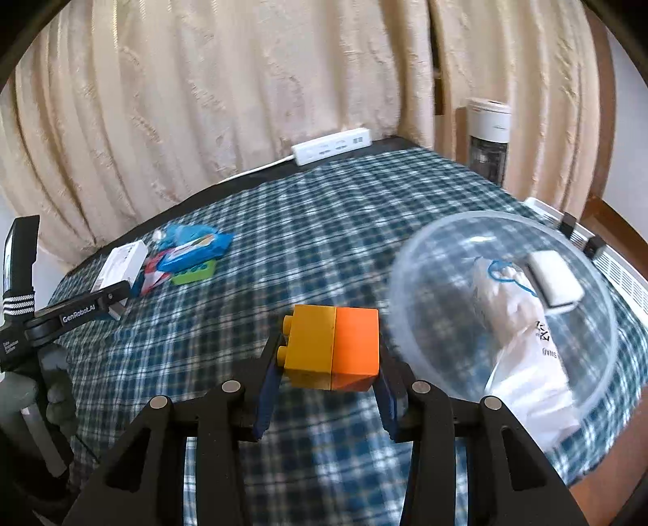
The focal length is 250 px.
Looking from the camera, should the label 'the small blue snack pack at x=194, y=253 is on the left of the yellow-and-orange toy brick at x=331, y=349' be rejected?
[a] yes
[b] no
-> [b] no
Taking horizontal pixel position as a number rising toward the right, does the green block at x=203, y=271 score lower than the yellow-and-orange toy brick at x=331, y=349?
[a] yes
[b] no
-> [a] yes
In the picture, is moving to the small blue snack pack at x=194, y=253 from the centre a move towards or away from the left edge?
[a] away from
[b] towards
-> [b] towards
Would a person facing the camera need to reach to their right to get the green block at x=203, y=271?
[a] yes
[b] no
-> [a] yes
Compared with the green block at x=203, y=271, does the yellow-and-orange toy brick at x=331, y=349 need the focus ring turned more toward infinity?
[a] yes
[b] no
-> [b] no
